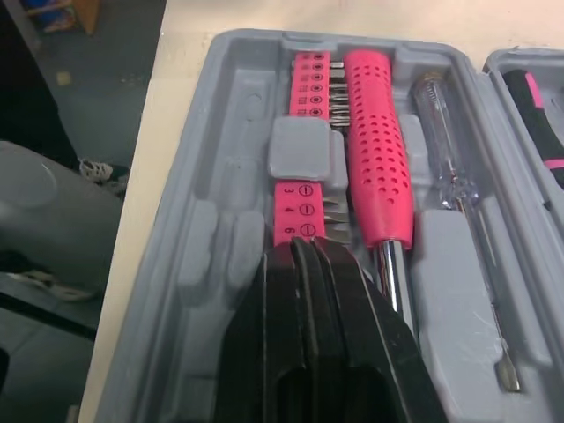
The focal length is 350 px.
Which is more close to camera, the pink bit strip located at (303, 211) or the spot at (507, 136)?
The pink bit strip located at (303, 211).
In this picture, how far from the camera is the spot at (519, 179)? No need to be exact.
12 cm.
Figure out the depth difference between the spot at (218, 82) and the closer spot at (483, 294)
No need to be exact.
5 cm.
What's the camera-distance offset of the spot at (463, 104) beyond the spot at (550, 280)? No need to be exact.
4 cm.
